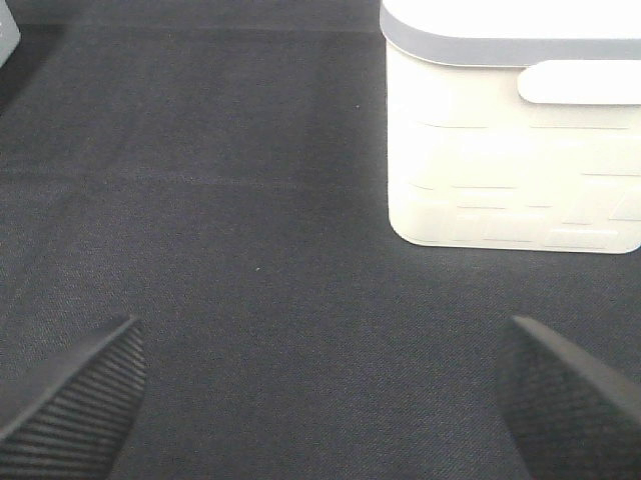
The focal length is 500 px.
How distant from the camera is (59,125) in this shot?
0.549 metres

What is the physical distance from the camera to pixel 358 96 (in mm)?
563

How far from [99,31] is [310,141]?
1.189ft

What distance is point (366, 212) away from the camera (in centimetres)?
45.6

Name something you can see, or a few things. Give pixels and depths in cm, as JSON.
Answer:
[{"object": "grey lip", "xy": [500, 47], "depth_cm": 26.6}]

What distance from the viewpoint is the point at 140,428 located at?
0.342 meters

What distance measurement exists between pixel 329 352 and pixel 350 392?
0.033m

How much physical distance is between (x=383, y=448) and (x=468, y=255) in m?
0.173

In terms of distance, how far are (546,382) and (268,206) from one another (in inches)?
14.93

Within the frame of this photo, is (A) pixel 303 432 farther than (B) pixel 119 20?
No

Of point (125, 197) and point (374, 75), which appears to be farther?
point (374, 75)

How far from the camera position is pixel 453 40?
0.267m

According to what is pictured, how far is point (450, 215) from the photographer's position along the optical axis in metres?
0.386

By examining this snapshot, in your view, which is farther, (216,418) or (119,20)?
(119,20)

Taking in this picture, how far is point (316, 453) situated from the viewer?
1.078 ft

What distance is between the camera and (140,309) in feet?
1.312

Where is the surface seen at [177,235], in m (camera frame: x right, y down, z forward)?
(-0.127, 0.011, 0.446)

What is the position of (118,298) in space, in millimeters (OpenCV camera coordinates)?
(-163, 61, 407)
